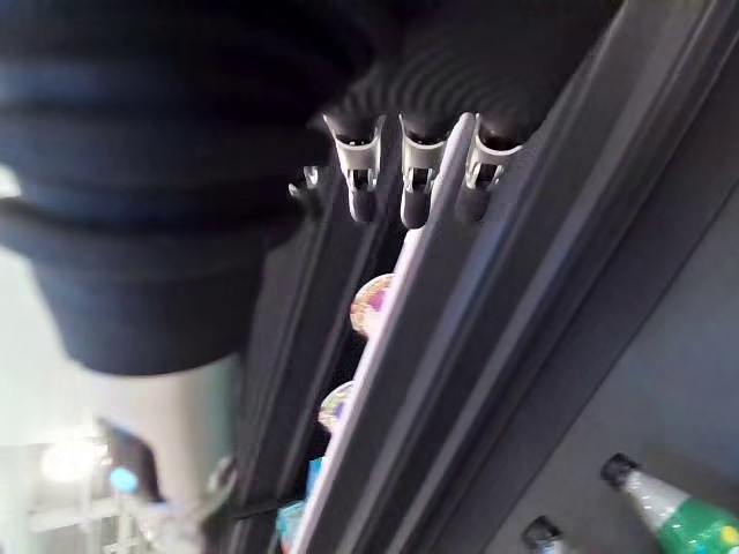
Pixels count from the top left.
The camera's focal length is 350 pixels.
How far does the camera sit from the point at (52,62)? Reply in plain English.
Estimated at 38 millimetres.
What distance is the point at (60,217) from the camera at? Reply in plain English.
49 millimetres.
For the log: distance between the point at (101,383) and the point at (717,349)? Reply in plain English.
About 516 millimetres.
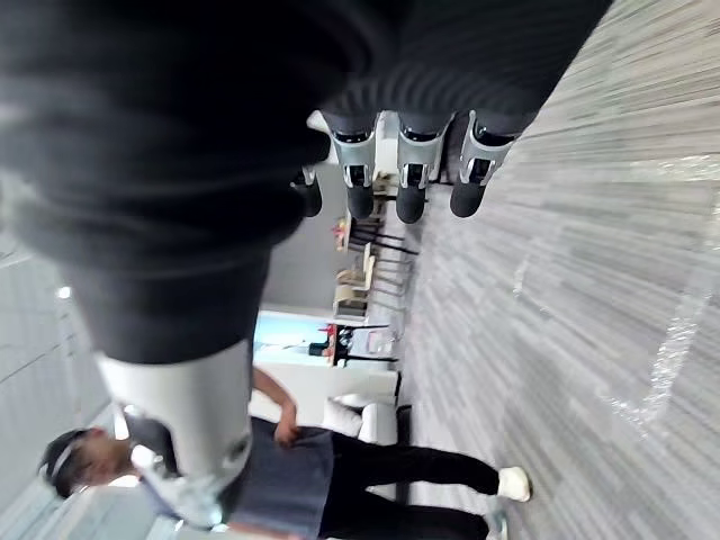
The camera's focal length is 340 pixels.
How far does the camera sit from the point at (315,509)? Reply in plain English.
Estimated at 940 millimetres.
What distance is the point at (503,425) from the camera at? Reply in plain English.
1283 millimetres.
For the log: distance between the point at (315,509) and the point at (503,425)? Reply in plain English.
About 757 millimetres.
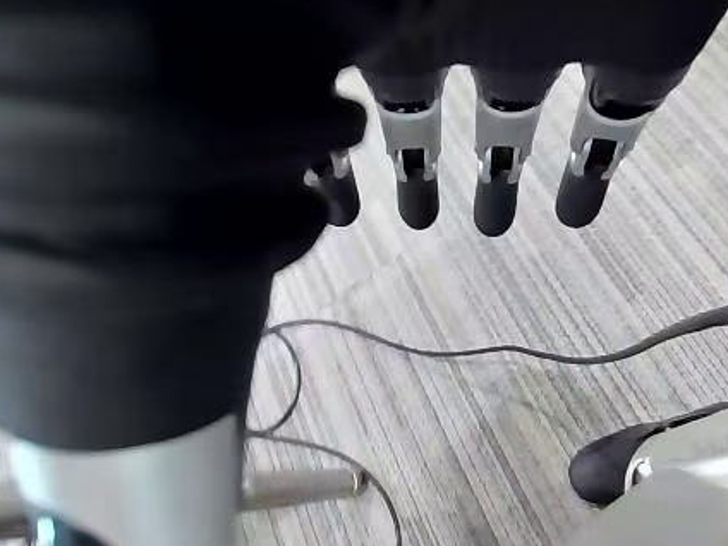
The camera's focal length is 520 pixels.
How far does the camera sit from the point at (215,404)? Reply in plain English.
Estimated at 106 millimetres.
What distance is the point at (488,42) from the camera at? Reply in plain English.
76 millimetres.
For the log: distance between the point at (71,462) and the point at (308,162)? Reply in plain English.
About 80 millimetres.
